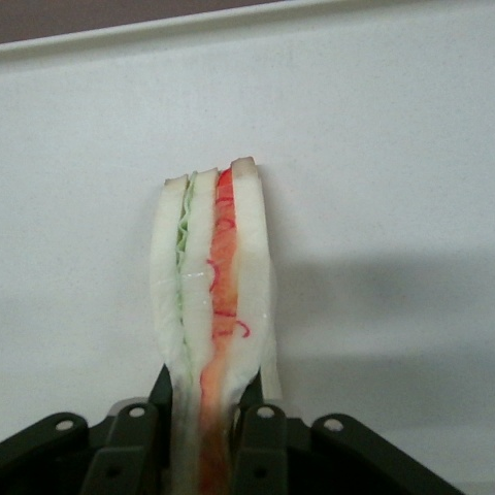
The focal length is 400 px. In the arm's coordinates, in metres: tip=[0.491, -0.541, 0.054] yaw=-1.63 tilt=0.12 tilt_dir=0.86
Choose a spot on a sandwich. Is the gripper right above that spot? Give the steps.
Sandwich: pixel (217, 299)
Going straight down, the gripper lands at: (214, 380)
Offset right in the picture ≈ 0.004 m
Offset up in the picture ≈ 0.037 m
Picture right, in the arm's axes = (cos(yaw), sin(yaw)) = (cos(-1.63), sin(-1.63)) = (-0.059, -0.998)
Picture up, in the arm's axes = (-sin(yaw), cos(yaw)) = (0.998, -0.059)
Move = offset right × picture right + offset up × picture up = 0.004 × (-0.059, -0.998) + 0.037 × (0.998, -0.059) = (0.037, -0.006) m
Target = tip + move = (0.491, -0.541) + (0.037, -0.006) = (0.528, -0.547) m
Length of the move = √(0.037² + (-0.006)²) = 0.037 m
Lined up (within 0.02 m)? 0.037 ≥ 0.02, so no
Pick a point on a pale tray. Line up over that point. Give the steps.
Pale tray: pixel (427, 156)
Going straight down, the gripper lands at: (214, 380)
Offset right in the picture ≈ 0.098 m
Offset up in the picture ≈ 0.095 m
Picture right, in the arm's axes = (cos(yaw), sin(yaw)) = (cos(-1.63), sin(-1.63)) = (-0.059, -0.998)
Picture up, in the arm's axes = (-sin(yaw), cos(yaw)) = (0.998, -0.059)
Move = offset right × picture right + offset up × picture up = 0.098 × (-0.059, -0.998) + 0.095 × (0.998, -0.059) = (0.089, -0.103) m
Target = tip + move = (0.491, -0.541) + (0.089, -0.103) = (0.580, -0.644) m
Length of the move = √(0.089² + (-0.103)²) = 0.136 m
Lined up before the move (within 0.02 m)? 0.136 ≥ 0.02, so no
